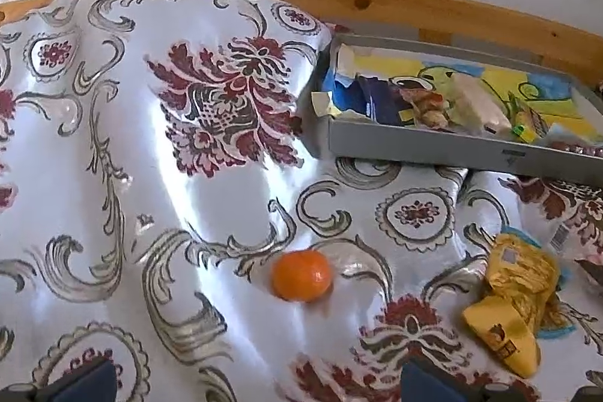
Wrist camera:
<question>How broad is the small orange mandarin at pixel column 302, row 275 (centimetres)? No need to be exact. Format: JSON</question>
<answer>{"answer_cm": 4}</answer>
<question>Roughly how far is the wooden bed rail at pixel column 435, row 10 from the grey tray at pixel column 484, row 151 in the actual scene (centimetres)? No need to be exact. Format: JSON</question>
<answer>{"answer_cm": 29}</answer>
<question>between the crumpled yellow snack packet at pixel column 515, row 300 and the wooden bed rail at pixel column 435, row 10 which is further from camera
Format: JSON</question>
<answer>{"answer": "wooden bed rail"}</answer>
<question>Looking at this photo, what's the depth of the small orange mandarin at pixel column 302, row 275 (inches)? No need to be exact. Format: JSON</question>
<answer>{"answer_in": 11}</answer>
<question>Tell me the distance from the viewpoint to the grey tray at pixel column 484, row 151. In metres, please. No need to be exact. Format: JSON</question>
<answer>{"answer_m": 0.35}</answer>
